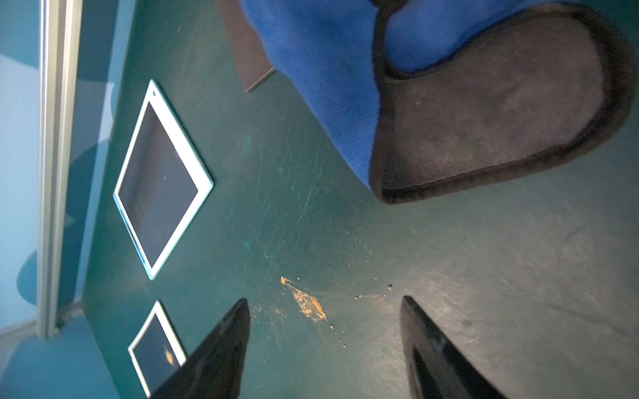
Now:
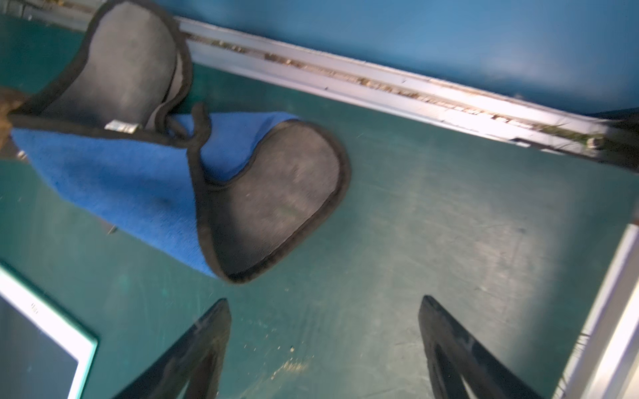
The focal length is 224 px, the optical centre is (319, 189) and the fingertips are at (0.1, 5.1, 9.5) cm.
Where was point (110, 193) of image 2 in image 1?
[297, 28]
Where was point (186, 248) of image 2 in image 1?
[358, 134]
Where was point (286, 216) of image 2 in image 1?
[460, 150]
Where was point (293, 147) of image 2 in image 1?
[526, 56]
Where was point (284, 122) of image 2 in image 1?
[539, 7]
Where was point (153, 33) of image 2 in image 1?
out of view
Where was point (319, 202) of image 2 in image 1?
[527, 151]
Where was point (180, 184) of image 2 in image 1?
[359, 53]
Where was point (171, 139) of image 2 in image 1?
out of view
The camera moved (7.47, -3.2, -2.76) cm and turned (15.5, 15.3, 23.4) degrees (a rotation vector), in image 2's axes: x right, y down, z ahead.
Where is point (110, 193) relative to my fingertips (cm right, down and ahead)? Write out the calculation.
In image 1: (297, 28)
Lens distortion: small
Without the rotation = (297, 28) rotated by (-15.5, -15.3, -23.4) degrees = (193, 127)
Parallax in x = 193 − 110 = 83 px
Pixels from centre = 193 − 319 = -126 px
Depth = (focal length × move right − pixels from centre × move ahead) ÷ parallax = (224 × 7.47 − (-126) × (-2.76)) ÷ 83 = (1673.28 − 347.76) ÷ 83 = 1325.52 ÷ 83 = 16.0 cm
Right of the camera = (x − centre x) × depth ÷ focal length = (110 − 319) × 16.0 ÷ 224 = -14.9 cm
Down from the camera = (y − centre y) × depth ÷ focal length = (193 − 189) × 16.0 ÷ 224 = 0.3 cm
Offset = (right, down, depth) − fingertips = (-14.9, 0.3, 16.0) − (0.1, 5.1, 9.5) = (-15.0, -4.8, 6.5) cm
Between the fingers? no
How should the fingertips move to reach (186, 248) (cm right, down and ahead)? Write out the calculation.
In image 1: (358, 134)
Lens distortion: small
Without the rotation = (358, 134) rotated by (-15.5, -15.3, -23.4) degrees = (287, 196)
Parallax in x = 287 − 186 = 101 px
Pixels from centre = 287 − 319 = -32 px
Depth = (focal length × move right − pixels from centre × move ahead) ÷ parallax = (224 × 7.47 − (-32) × (-2.76)) ÷ 101 = (1673.28 − 88.32) ÷ 101 = 1584.96 ÷ 101 = 15.7 cm
Right of the camera ≈ -9.4 cm
Down from the camera ≈ 3.9 cm
Offset = (right, down, depth) − fingertips = (-9.4, 3.9, 15.7) − (0.1, 5.1, 9.5) = (-9.5, -1.2, 6.2) cm
Between the fingers? no
